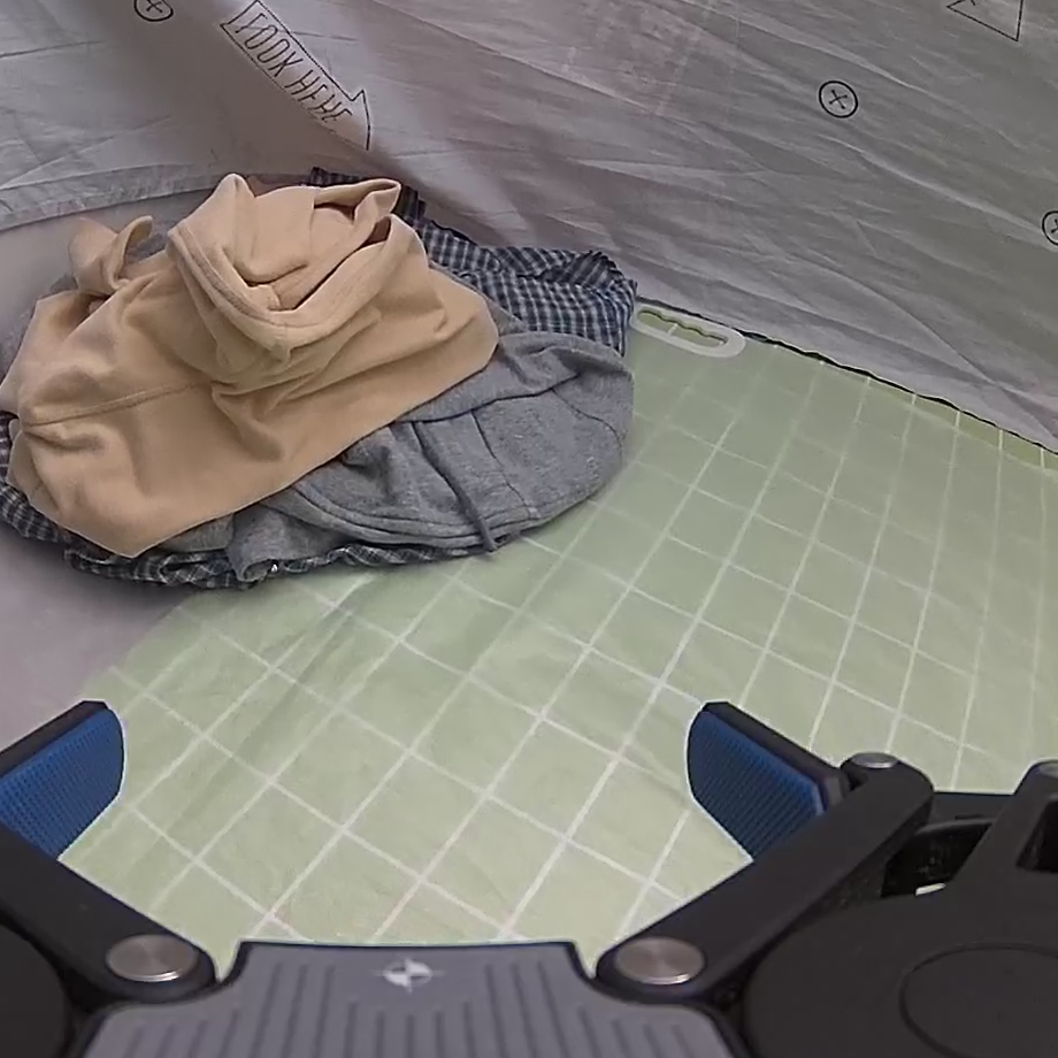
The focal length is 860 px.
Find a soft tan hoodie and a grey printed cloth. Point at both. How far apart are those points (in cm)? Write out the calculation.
Soft tan hoodie: at (173, 389), depth ≈ 38.9 cm
Grey printed cloth: at (523, 441), depth ≈ 45.8 cm
Gap in the image plane ≈ 17.4 cm
Depth gap = 45.8 − 38.9 = 6.9 cm
Straight-line distance = √(gap in the image plane² + depth gap²) = √(17.4² + 6.9²) = 18.7 cm
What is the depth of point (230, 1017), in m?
0.054
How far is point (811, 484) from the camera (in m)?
0.474
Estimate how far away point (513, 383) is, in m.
0.474
